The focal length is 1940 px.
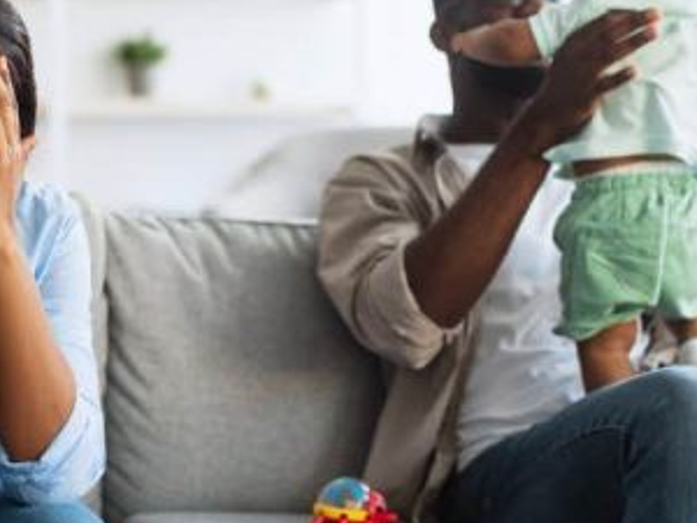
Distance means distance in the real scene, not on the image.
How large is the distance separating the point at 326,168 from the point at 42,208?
1432mm

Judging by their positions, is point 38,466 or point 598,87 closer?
point 38,466

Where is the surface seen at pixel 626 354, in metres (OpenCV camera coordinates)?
(0.32, 0.11, 2.26)

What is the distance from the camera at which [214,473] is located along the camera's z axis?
2429 mm

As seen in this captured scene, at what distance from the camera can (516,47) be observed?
2342mm

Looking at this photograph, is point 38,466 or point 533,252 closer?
point 38,466

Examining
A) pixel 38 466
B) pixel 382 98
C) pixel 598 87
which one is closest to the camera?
pixel 38 466

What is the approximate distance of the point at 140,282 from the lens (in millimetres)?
2449

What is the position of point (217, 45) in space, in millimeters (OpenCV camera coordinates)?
(-418, -688, 6166)

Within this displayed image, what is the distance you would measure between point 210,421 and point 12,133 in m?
0.72

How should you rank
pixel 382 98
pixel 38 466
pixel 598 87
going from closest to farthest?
1. pixel 38 466
2. pixel 598 87
3. pixel 382 98

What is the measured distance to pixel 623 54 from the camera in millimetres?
2232

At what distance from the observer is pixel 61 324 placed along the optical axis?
1897 mm

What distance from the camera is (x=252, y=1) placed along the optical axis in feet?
20.3

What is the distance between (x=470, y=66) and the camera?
8.17ft

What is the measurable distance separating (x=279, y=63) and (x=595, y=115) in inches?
157

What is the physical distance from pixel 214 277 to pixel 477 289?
0.42m

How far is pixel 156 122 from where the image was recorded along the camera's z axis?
19.9 feet

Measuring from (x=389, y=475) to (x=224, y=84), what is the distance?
13.0ft

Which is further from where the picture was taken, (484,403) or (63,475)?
(484,403)

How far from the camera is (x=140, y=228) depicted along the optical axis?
2.50 metres

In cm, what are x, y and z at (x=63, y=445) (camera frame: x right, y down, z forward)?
(-26, 17, 178)

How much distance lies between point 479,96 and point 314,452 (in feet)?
1.64
